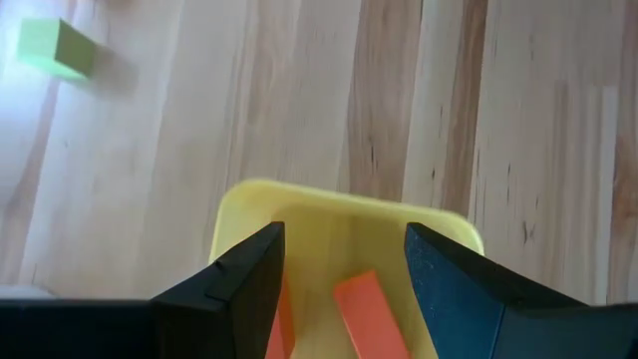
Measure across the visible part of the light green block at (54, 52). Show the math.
True size ≈ 3.8 cm
Edges: (49, 73), (62, 21)
Size in pixels = √((62 - 49)² + (73 - 21)²) = 54 px
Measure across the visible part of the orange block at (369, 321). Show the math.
True size ≈ 2.8 cm
Edges: (347, 331), (391, 313)
Size in pixels = √((391 - 347)² + (331 - 313)²) = 48 px
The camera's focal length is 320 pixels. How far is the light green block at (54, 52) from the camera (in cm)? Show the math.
Depth = focal length · true size / size in pixels = 320 · 3.8 / 54 = 22.5 cm
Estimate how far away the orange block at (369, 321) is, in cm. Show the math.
Depth = focal length · true size / size in pixels = 320 · 2.8 / 48 = 18.7 cm
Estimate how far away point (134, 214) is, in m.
0.231
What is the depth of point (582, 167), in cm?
20.8
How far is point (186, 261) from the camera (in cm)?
22.5
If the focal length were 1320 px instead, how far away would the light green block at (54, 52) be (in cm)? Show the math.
Depth = focal length · true size / size in pixels = 1320 · 3.8 / 54 = 92.9 cm
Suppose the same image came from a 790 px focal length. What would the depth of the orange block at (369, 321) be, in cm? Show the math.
Depth = focal length · true size / size in pixels = 790 · 2.8 / 48 = 46.1 cm
